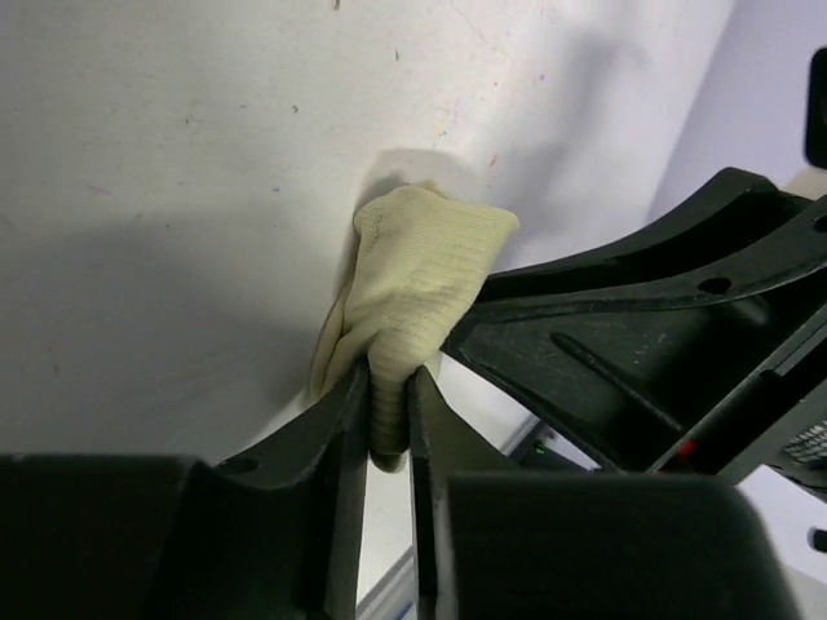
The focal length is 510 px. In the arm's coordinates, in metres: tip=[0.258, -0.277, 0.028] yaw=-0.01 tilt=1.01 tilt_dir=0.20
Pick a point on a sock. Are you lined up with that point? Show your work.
Sock: at (420, 278)
Going straight down, the gripper lands at: (339, 347)
Error right in the picture ≈ 0.012 m
Error up in the picture ≈ 0.027 m
Picture right, in the arm's axes = (cos(yaw), sin(yaw)) = (cos(-0.01), sin(-0.01)) = (1.000, -0.010)
Picture up, in the arm's axes = (-sin(yaw), cos(yaw)) = (0.010, 1.000)
Move = error right × picture right + error up × picture up = 0.012 × (1.000, -0.010) + 0.027 × (0.010, 1.000) = (0.012, 0.027) m
Goal = tip + move = (0.258, -0.277) + (0.012, 0.027) = (0.270, -0.250) m
Distance to move = √(0.012² + 0.027²) = 0.030 m
Lined up (within 0.02 m)? 0.030 ≥ 0.02, so no
